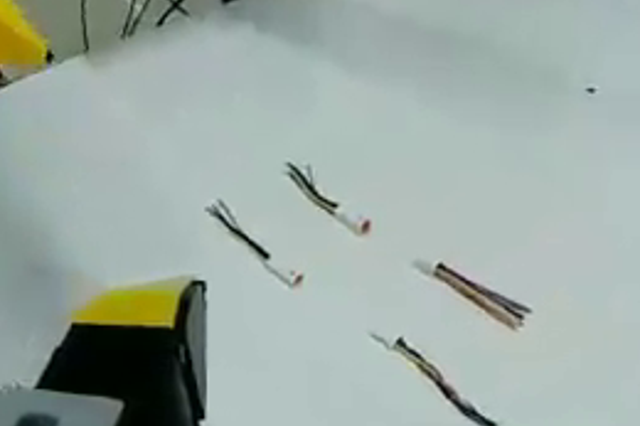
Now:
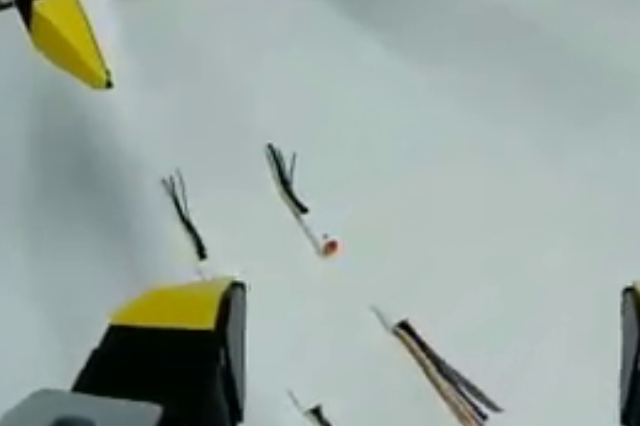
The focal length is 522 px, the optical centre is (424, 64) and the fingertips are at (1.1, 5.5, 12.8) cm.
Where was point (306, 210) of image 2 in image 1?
[336, 205]
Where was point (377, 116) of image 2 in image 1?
[364, 127]
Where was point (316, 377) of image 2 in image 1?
[385, 319]
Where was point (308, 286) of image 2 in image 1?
[354, 258]
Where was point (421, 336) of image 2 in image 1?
[456, 272]
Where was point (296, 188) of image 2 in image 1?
[320, 189]
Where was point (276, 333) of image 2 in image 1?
[345, 296]
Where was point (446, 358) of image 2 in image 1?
[478, 283]
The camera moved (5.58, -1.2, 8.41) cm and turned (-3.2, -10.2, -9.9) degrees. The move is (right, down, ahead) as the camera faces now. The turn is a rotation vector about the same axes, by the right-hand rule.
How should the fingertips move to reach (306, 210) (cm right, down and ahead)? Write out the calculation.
Match in image 1: (336, 205)
Lens distortion: small
With the camera's turn undone = (336, 205) rotated by (3.2, 10.2, 9.9) degrees = (410, 163)
Disparity in x = 410 − 306 = 104 px
Pixels from centre = 410 − 424 = -14 px
Depth = (focal length × move right − pixels from centre × move ahead) ÷ disparity = (522 × 5.58 − (-14) × 8.41) ÷ 104 = (2912.76 − (-117.74)) ÷ 104 = 3030.5 ÷ 104 = 29.1 cm
Right of the camera ≈ -6.9 cm
Down from the camera ≈ 8.5 cm
From the fingertips = (right, down, depth) − fingertips = (-6.9, 8.5, 29.1) − (1.1, 5.5, 12.8) = (-8.0, 3.0, 16.3) cm
Would the fingertips close on that exact spot? no
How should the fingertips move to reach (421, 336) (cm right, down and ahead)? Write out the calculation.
Match in image 1: (456, 272)
Lens distortion: large, but it has little effect on this depth
With the camera's turn undone = (456, 272) rotated by (3.2, 10.2, 9.9) degrees = (515, 253)
Disparity in x = 515 − 421 = 94 px
Pixels from centre = 515 − 424 = 91 px
Depth = (focal length × move right − pixels from centre × move ahead) ÷ disparity = (522 × 5.58 − 91 × 8.41) ÷ 94 = (2912.76 − 765.31) ÷ 94 = 2147.45 ÷ 94 = 22.8 cm
Right of the camera ≈ -0.2 cm
Down from the camera ≈ 13.2 cm
From the fingertips = (right, down, depth) − fingertips = (-0.2, 13.2, 22.8) − (1.1, 5.5, 12.8) = (-1.3, 7.7, 10.0) cm
Would the fingertips close on that exact spot? no
